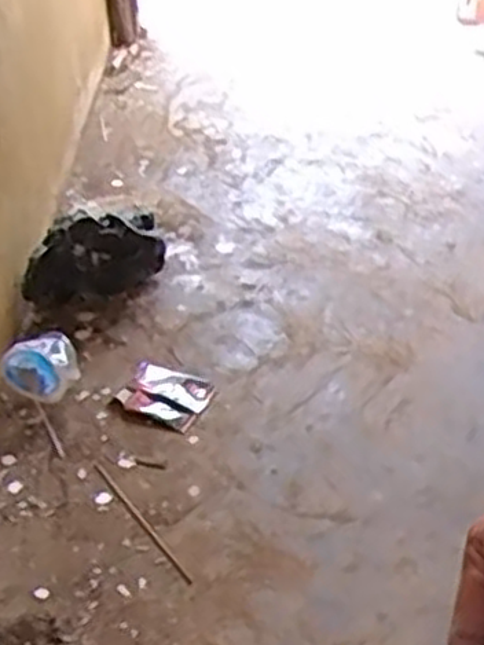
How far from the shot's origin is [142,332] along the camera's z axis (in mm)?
1157

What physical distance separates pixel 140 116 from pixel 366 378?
0.814 metres

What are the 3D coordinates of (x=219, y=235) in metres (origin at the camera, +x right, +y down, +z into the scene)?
(-0.030, -0.118, 1.353)

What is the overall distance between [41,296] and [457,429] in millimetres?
507

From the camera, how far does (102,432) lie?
1.008 meters

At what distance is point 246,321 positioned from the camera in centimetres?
117.1

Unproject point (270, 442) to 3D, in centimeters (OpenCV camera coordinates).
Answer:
(3.0, 12.6, 99.5)

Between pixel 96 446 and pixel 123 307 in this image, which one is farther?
pixel 123 307

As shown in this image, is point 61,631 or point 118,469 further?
point 118,469

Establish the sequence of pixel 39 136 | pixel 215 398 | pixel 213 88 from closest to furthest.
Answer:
pixel 215 398 < pixel 39 136 < pixel 213 88

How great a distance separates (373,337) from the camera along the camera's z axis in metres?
1.152

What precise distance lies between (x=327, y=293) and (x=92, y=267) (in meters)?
0.297

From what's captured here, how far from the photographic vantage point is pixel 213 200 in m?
1.449

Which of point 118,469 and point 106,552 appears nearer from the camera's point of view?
point 106,552

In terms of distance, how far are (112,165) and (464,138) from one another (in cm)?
58.3

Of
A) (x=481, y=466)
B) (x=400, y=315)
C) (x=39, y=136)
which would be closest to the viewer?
(x=481, y=466)

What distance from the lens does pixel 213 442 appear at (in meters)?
0.996

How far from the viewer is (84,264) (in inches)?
45.99

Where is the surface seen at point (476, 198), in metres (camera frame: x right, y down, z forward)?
(0.351, -0.183, 1.439)

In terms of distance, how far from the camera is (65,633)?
0.795 m

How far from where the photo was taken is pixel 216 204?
1.436 m

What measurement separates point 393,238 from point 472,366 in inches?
12.31

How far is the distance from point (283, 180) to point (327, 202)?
92mm
